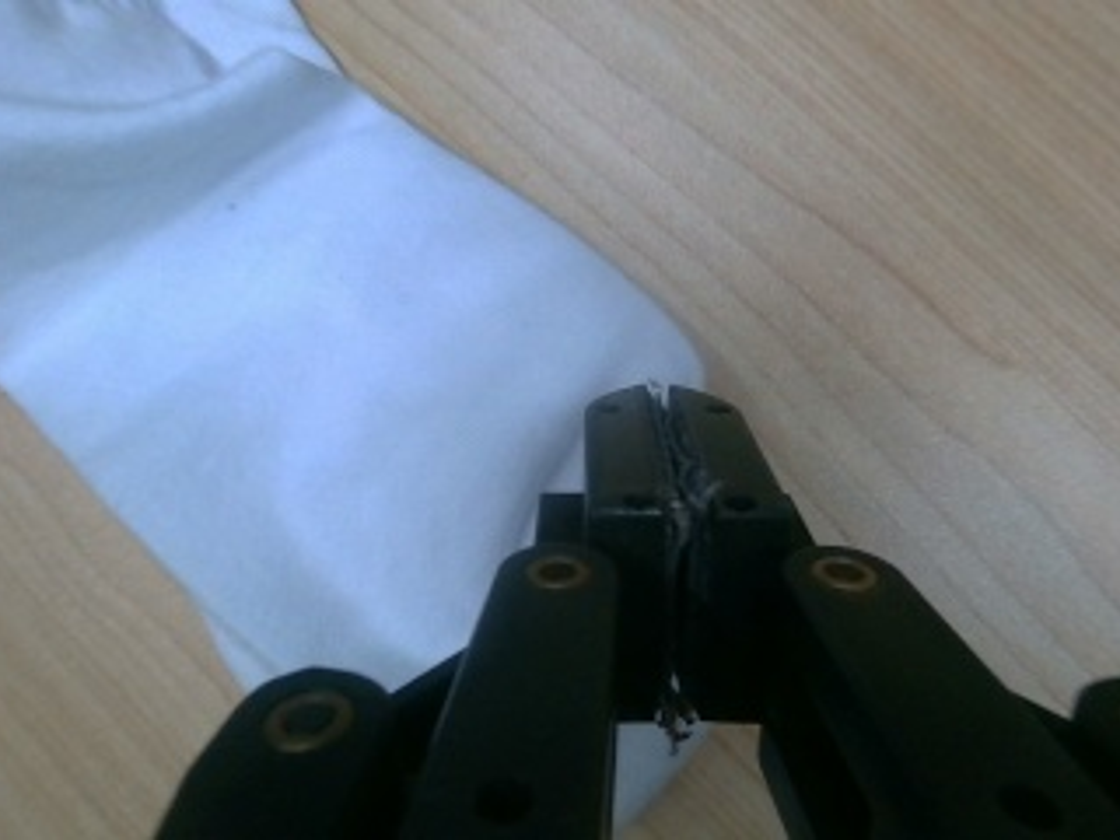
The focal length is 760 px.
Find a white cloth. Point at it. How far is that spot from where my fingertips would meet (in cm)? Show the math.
Where the fingertips would meet: at (639, 463), depth ≈ 11.2 cm
White cloth: at (306, 337), depth ≈ 13.7 cm
Forward = object depth - fingertip depth = 13.7 - 11.2 = 2.5 cm
Right of the fingertips ≈ -5.8 cm
Down from the fingertips ≈ -2.1 cm
Total distance = √(forward² + right² + down²) = √(2.5² + (-5.8)² + (-2.1)²) = 6.7 cm
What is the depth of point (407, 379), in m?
0.13
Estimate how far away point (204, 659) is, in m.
0.13
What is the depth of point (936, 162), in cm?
14.3
